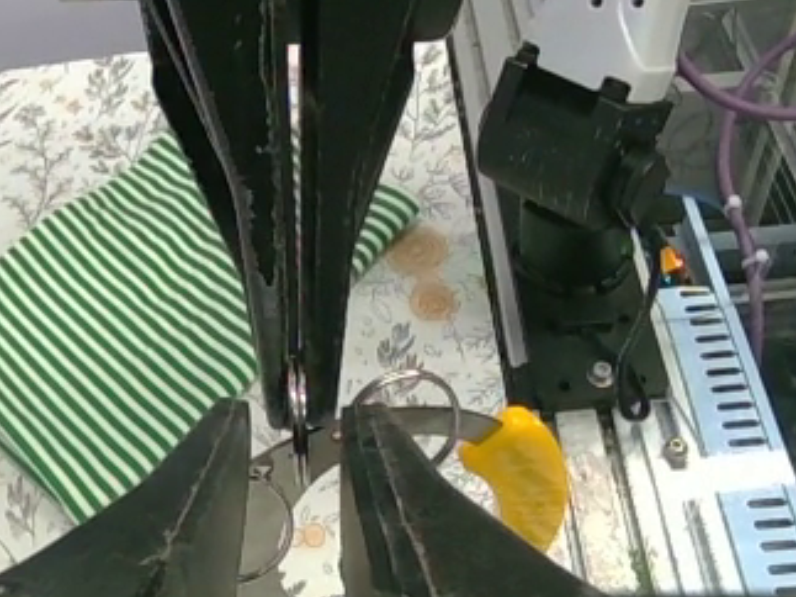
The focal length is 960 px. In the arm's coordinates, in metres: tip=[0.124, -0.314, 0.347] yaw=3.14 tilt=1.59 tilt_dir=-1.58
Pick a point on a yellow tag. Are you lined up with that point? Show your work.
Yellow tag: pixel (521, 462)
Where the gripper would land if lowered straight down: (291, 436)
Gap right in the image ≈ 0.040 m
Gap up in the image ≈ 0.020 m, after correcting for the viewing angle (in raw pixels, the point is below the landing spot)
Image right, in the arm's axes = (cos(yaw), sin(yaw)) = (cos(3.14), sin(3.14)) = (-1.000, 0.002)
Image up, in the arm's axes = (-sin(yaw), cos(yaw)) = (-0.002, -1.000)
Move = gap right × image right + gap up × image up = 0.040 × (-1.000, 0.002) + 0.020 × (-0.002, -1.000) = (-0.040, -0.020) m
Goal = tip + move = (0.124, -0.314) + (-0.040, -0.020) = (0.084, -0.334) m
Length of the move = √((-0.040)² + (-0.020)²) = 0.045 m
Lined up (within 0.02 m)? 0.045 ≥ 0.02, so no
